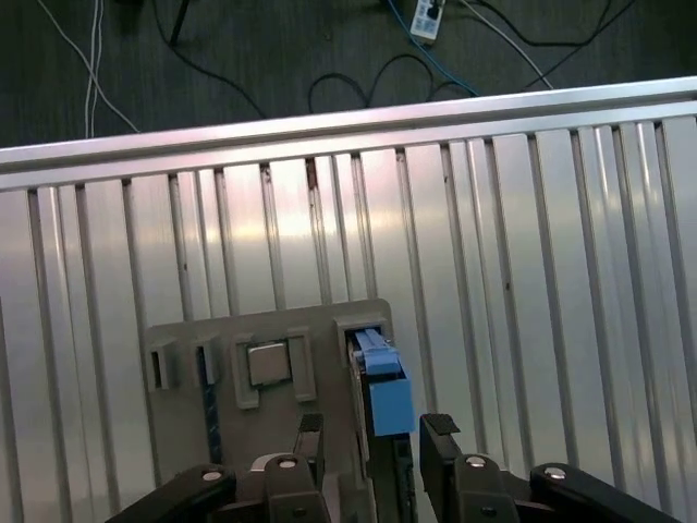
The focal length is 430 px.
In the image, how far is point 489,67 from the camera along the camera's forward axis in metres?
1.257

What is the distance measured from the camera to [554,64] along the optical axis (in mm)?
1268

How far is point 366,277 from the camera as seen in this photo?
0.379 metres

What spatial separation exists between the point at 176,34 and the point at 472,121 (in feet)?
3.766

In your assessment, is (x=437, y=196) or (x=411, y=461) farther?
(x=437, y=196)

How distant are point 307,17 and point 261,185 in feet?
3.507

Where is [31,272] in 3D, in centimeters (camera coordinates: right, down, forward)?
(-27.0, 0.6, 36.6)

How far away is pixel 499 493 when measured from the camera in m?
0.096

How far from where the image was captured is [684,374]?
0.387 metres

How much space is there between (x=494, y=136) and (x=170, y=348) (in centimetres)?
33.3

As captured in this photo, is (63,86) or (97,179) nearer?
(97,179)

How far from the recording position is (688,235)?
1.282 feet

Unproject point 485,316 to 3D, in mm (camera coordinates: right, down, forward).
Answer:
(123, 44, 382)

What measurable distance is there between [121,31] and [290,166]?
1.181 meters

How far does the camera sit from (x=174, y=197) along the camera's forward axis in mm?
379

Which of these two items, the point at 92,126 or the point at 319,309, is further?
the point at 92,126

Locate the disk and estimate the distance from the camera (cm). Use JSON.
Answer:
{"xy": [381, 386], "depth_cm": 21.4}

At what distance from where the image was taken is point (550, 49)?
127.0 cm
